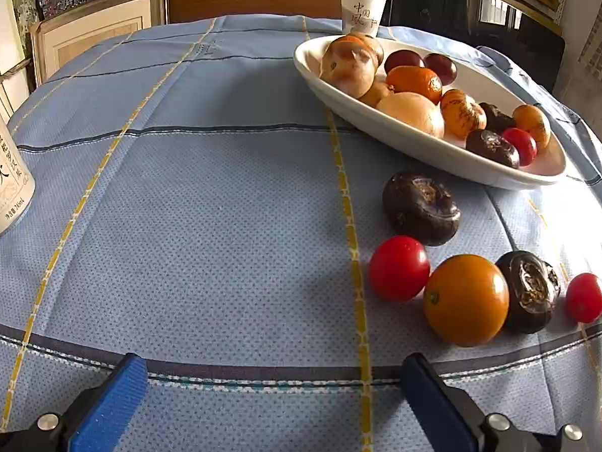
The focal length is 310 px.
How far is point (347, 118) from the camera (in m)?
0.178
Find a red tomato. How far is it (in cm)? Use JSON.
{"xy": [399, 263], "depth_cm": 11.5}
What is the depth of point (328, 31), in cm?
38.4
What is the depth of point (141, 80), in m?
0.263
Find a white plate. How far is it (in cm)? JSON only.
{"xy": [447, 154], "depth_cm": 14.0}
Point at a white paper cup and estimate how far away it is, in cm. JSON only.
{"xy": [354, 13], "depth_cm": 32.4}
